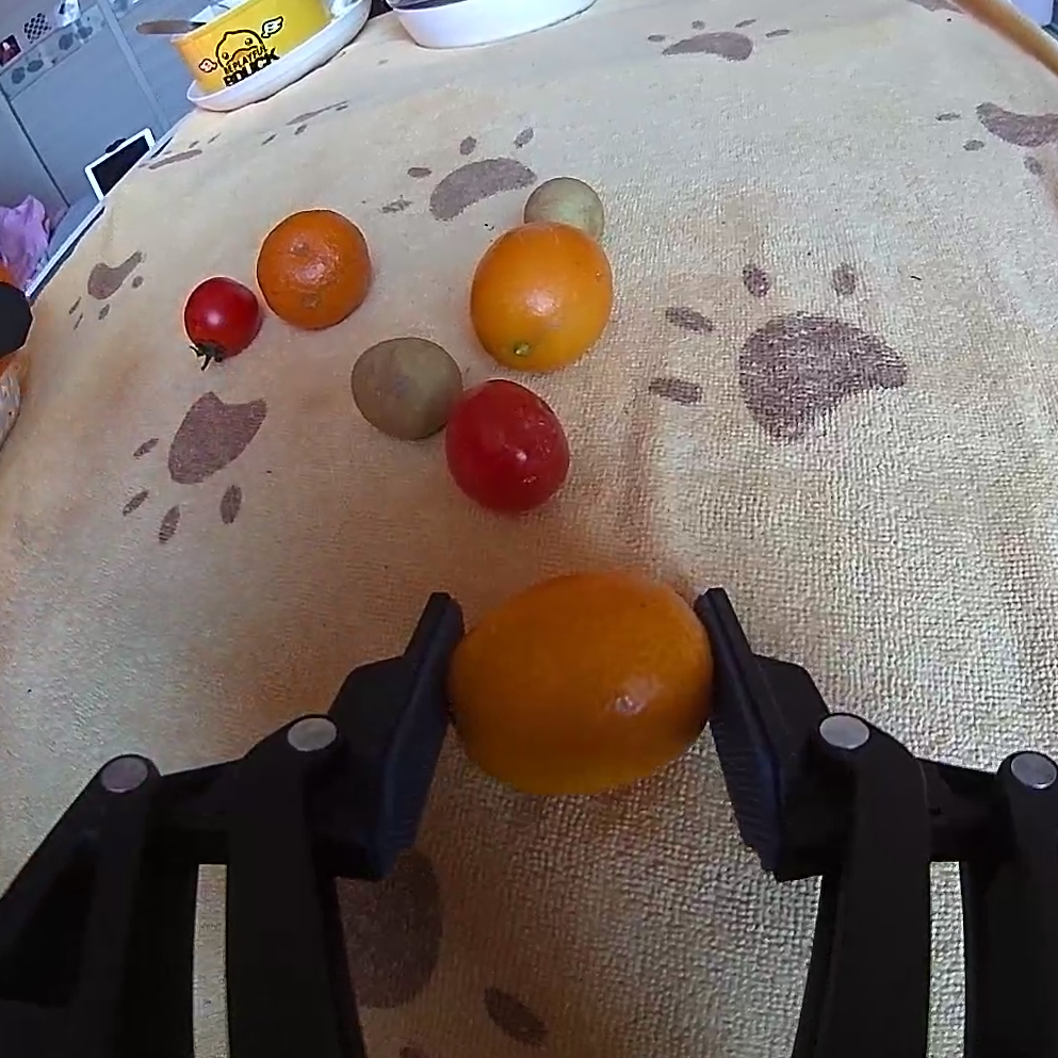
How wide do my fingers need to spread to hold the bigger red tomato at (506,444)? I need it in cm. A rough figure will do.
3 centimeters or so.

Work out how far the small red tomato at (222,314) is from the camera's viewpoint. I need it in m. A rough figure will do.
Roughly 0.21 meters.

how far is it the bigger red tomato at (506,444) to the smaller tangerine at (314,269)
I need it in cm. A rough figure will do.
It comes to 11 centimeters.

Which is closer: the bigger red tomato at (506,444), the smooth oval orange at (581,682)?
The smooth oval orange is nearer.

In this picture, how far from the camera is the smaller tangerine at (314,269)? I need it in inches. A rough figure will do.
The smaller tangerine at (314,269) sits about 8 inches away.

